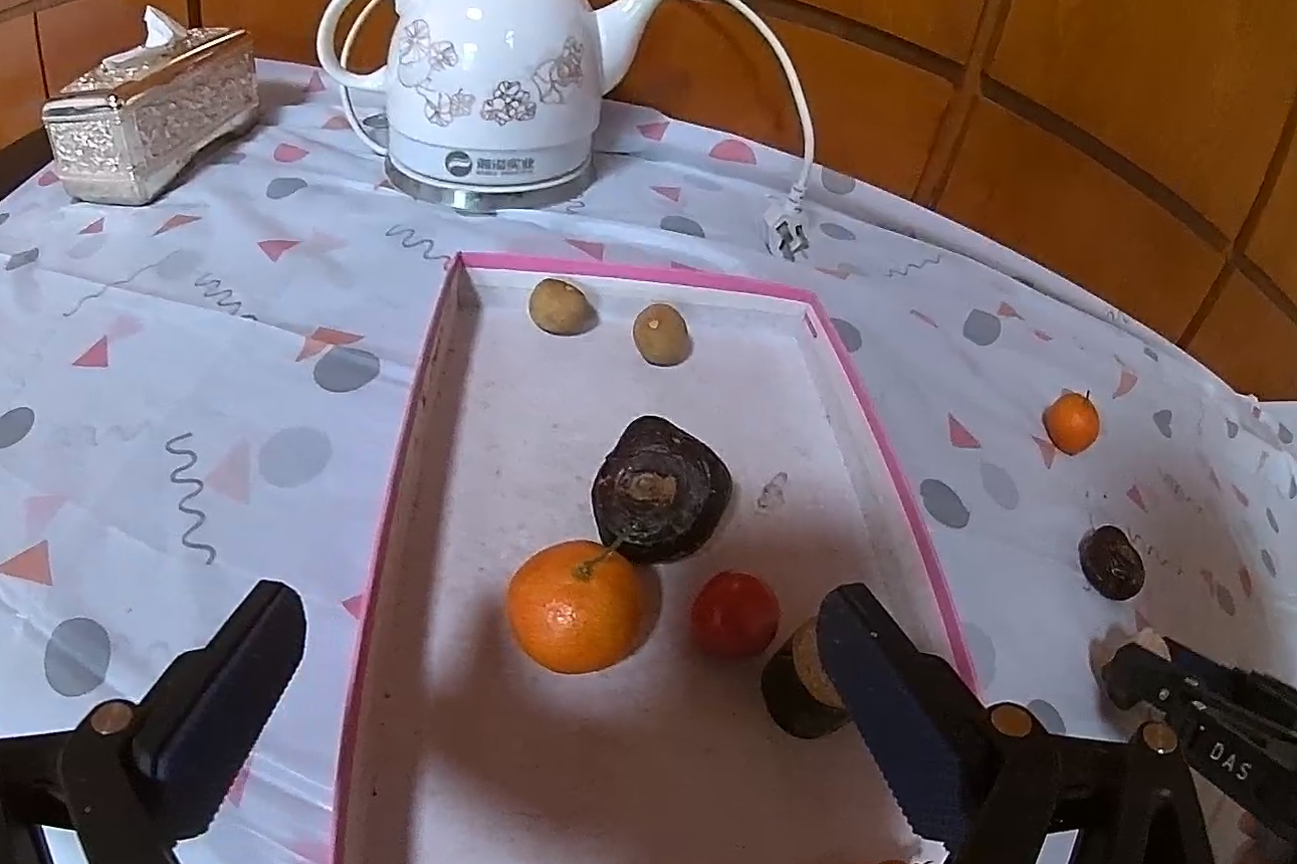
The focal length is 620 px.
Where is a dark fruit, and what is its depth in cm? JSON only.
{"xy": [662, 489], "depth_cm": 20.3}
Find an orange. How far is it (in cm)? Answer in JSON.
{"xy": [578, 593], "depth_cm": 16.4}
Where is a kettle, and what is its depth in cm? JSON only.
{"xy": [500, 67], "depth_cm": 32.6}
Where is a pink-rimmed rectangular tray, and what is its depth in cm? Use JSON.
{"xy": [545, 838], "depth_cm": 14.1}
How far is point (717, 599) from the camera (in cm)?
18.0
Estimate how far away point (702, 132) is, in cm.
45.5
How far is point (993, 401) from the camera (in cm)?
31.8
